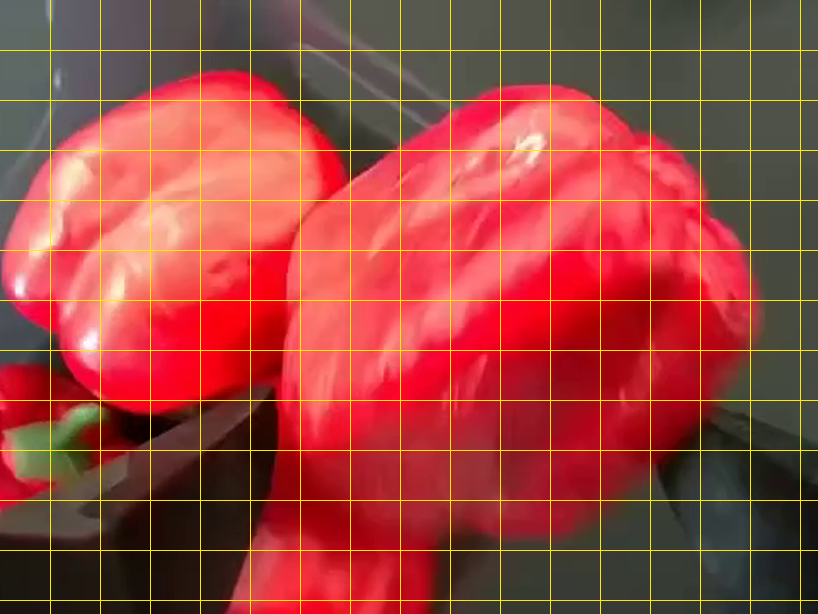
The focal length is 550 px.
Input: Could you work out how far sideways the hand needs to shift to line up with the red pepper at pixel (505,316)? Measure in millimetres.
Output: 2 mm to the right.
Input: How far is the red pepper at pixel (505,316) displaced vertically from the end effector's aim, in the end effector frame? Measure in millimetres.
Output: It's 30 mm up.
